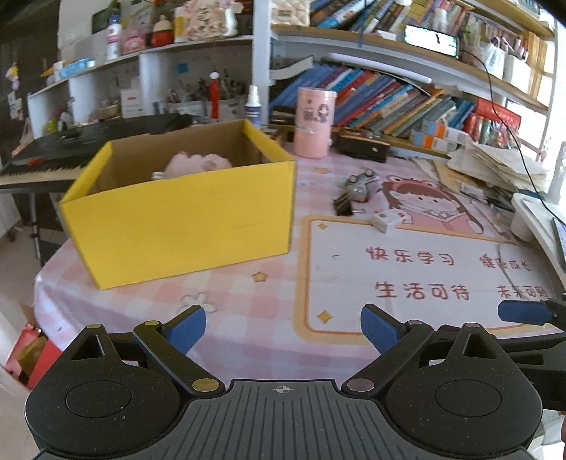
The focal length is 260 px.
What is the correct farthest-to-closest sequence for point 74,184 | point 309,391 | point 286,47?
point 286,47, point 74,184, point 309,391

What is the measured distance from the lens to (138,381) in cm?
5.5

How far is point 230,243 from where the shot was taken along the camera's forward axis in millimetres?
278

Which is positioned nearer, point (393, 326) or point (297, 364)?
point (393, 326)

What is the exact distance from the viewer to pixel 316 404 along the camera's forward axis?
0.052 m

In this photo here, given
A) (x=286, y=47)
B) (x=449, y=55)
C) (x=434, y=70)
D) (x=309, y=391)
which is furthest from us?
(x=286, y=47)

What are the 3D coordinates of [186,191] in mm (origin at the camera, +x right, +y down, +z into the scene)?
(-88, -47, 222)

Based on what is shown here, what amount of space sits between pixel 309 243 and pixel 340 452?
302 mm

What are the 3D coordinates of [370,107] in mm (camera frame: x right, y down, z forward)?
(247, -395, 663)

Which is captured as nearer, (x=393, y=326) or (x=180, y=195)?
(x=393, y=326)

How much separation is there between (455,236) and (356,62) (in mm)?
517

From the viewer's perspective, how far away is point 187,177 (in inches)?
8.43

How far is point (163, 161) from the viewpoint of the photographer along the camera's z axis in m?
0.381

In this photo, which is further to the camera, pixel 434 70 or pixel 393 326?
pixel 434 70

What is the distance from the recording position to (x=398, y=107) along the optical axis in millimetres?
647

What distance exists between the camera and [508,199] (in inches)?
19.43

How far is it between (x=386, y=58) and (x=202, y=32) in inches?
21.43

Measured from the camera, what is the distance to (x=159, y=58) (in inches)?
26.56

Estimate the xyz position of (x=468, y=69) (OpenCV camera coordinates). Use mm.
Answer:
(496, -470, 464)

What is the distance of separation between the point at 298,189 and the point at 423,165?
0.403 meters

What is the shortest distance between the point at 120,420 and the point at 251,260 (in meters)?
0.266

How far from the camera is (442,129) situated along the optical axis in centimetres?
60.9

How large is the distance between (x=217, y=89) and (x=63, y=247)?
561 millimetres
